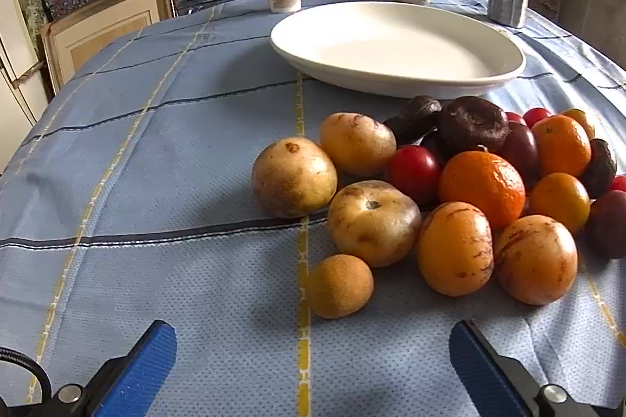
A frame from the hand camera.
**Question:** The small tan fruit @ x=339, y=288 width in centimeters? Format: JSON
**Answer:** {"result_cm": 2.8}

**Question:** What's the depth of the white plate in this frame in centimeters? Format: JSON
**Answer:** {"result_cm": 31.3}

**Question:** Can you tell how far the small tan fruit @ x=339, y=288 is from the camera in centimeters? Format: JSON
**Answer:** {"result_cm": 13.0}

